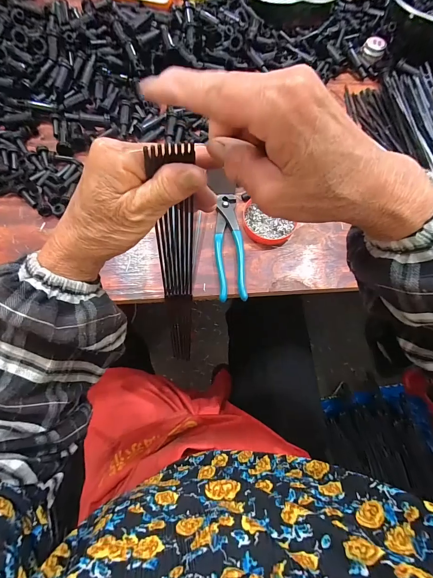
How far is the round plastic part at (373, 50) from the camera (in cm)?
53.6
